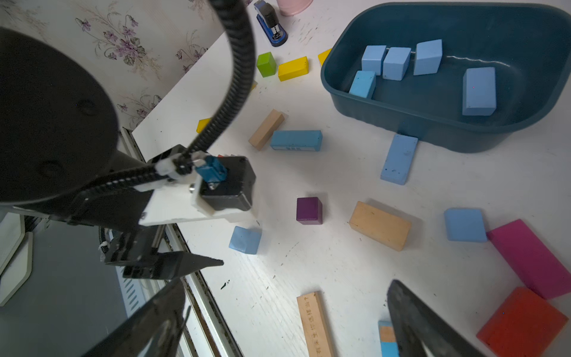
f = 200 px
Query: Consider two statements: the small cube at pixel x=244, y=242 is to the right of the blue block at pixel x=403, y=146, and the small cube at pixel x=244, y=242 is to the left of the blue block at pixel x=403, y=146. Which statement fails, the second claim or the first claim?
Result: the first claim
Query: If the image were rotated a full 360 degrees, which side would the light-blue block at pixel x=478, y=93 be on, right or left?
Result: right
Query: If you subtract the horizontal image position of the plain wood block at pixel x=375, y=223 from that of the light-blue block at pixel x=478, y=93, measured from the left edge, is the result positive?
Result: yes
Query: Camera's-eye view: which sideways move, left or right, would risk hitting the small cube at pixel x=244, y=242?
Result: left
